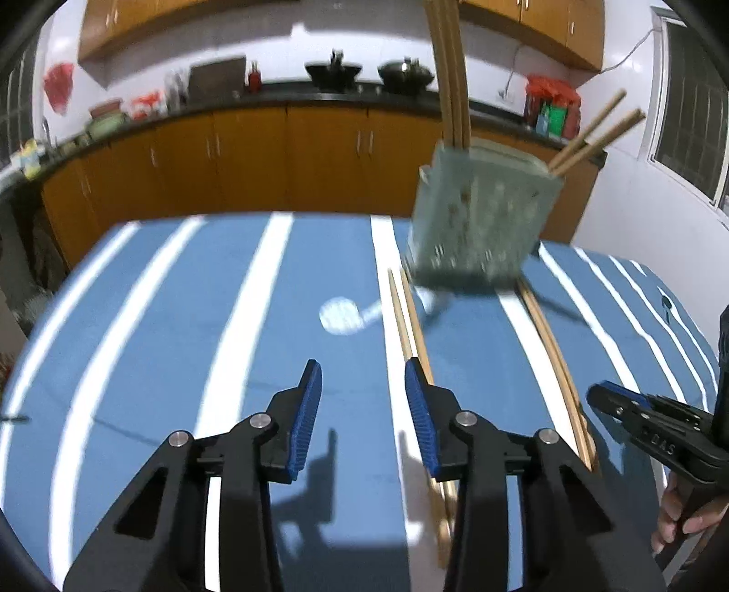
distance from camera to the table at (191,291): 24.0 cm.
